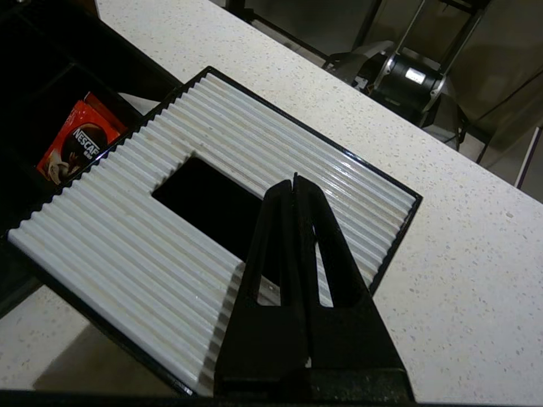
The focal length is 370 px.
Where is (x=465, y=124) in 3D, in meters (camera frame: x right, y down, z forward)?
(0.732, -0.299, 1.391)

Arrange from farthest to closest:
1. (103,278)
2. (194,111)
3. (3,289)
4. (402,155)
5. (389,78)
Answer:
(389,78)
(402,155)
(3,289)
(194,111)
(103,278)

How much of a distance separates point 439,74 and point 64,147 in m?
1.11

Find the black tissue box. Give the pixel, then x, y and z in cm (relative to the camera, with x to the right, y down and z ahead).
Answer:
[182,226], at (-3.7, 1.0, 15.1)

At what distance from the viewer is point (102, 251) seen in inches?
5.49

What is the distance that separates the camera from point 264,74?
42.6 cm

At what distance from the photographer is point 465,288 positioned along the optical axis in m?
0.33

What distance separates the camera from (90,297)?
130 mm

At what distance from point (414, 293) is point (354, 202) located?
19.4 centimetres

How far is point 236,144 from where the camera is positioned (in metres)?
0.18

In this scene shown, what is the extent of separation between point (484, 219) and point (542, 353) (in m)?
0.13

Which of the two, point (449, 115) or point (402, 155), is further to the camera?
point (449, 115)

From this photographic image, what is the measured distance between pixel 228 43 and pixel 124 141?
0.32 m

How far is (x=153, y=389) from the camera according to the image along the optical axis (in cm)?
25.0

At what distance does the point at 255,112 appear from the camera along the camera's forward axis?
0.19 meters

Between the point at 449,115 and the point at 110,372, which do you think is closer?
the point at 110,372

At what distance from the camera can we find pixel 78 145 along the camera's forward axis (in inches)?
10.56

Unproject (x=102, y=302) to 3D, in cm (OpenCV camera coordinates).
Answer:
(-6.1, 3.6, 13.1)
